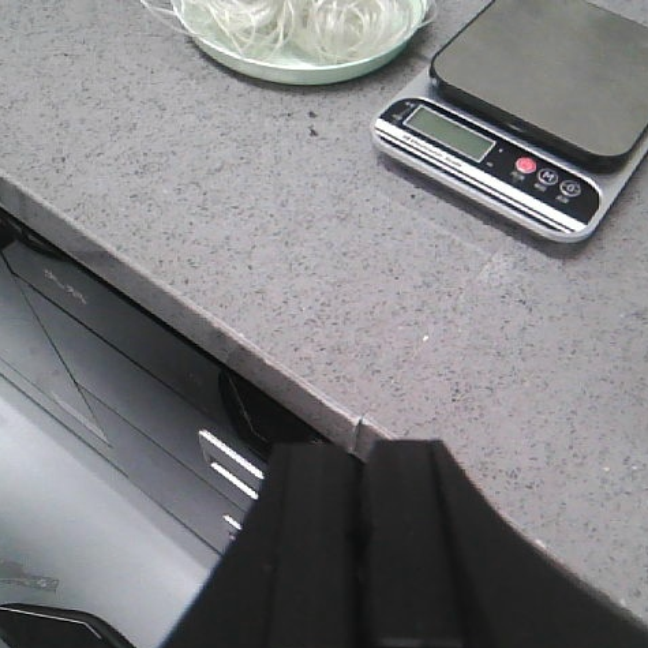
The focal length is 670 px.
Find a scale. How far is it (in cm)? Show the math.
Pixel: (540, 108)
Edge pixels: (441, 51), (643, 156)
Apparent size = √((643 − 441)² + (156 − 51)²) = 228 px
Real size ≈ 14.1 cm
Distance = focal length × real size / apparent size = 670 × 14.1 / 228 = 41.4 cm
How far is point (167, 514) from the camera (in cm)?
113.4
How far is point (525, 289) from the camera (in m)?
0.375
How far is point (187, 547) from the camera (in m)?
1.109
